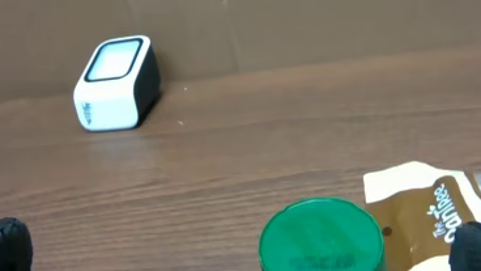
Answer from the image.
teleop check: sideways distance from claw to the jar? Give it in cm. Answer in a sentence. -> The side offset from the fingertips to the jar works out to 3.6 cm to the right.
